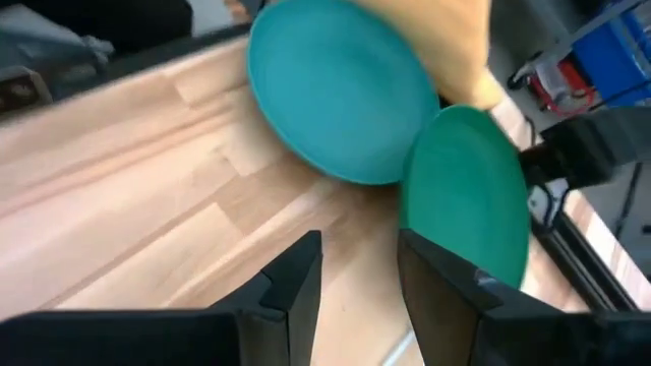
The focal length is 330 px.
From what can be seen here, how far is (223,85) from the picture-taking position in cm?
34.2

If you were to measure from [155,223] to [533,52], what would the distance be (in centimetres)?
284.8

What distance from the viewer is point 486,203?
1.416ft

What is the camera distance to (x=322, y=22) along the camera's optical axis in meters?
0.40

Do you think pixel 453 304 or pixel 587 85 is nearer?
pixel 453 304

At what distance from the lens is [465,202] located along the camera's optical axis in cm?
41.3

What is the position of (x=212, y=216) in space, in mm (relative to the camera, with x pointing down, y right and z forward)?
(29, -104, 294)

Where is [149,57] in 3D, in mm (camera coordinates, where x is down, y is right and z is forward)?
(-124, -175, 317)

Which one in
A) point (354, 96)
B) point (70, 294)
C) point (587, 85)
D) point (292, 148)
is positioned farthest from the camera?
point (587, 85)

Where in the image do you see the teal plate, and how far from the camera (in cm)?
(336,86), 40.2 cm

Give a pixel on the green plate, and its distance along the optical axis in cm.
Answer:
[468,193], 41.8 cm

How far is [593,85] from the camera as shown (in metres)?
1.98

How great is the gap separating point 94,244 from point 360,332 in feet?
0.81

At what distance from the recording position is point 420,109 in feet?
1.39

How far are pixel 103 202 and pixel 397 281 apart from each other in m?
0.29

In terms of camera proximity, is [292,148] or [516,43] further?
[516,43]

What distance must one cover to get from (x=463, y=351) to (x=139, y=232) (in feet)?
0.89

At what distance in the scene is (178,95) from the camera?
318 mm

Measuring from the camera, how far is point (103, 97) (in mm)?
287
